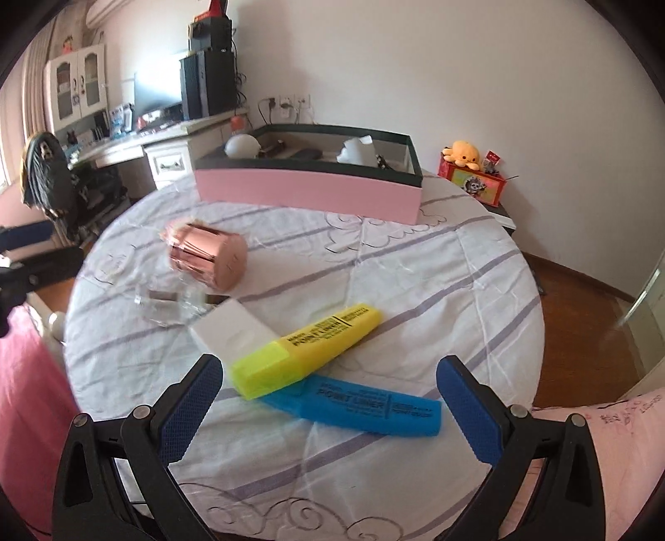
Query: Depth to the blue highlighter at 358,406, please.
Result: 11.8 centimetres.
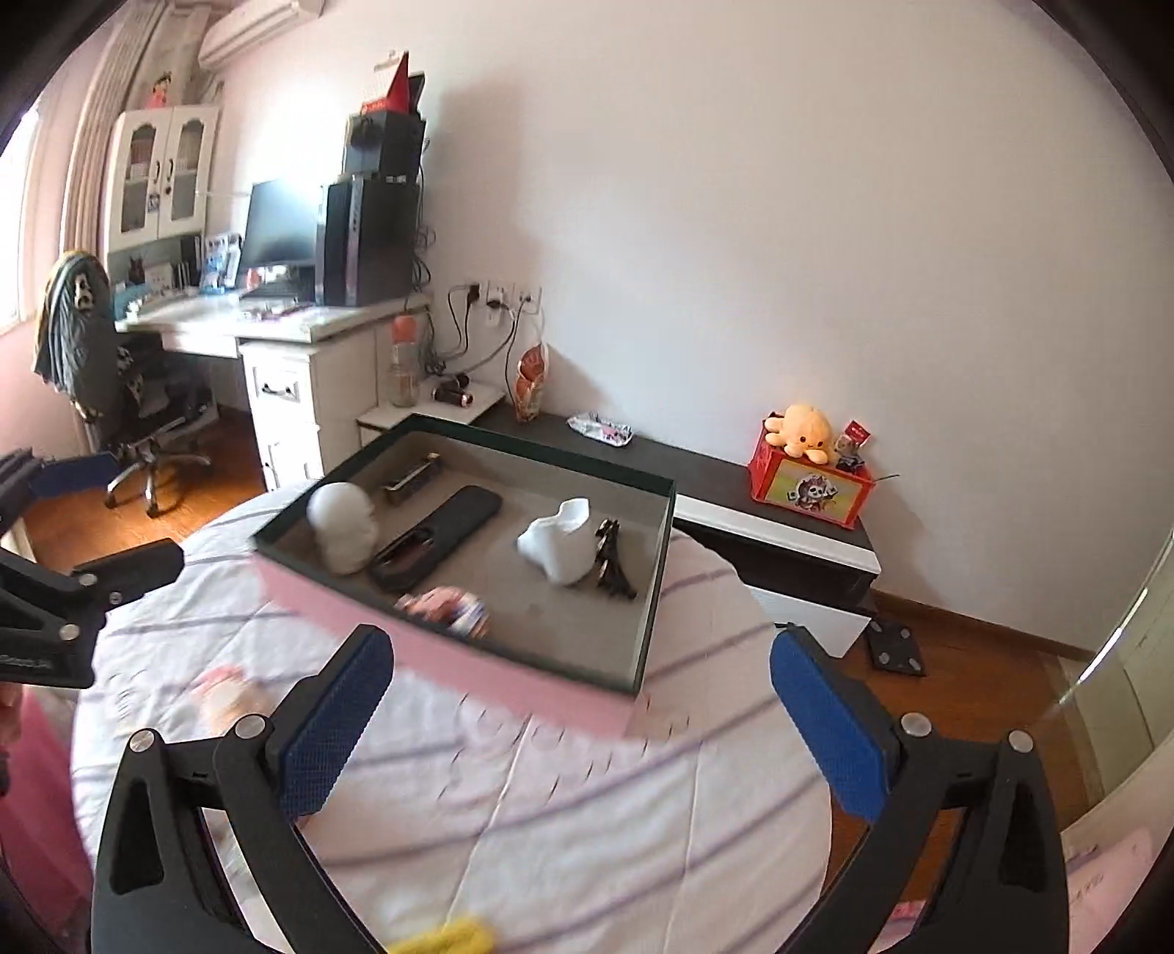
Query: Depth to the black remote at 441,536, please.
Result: 35.7 centimetres.
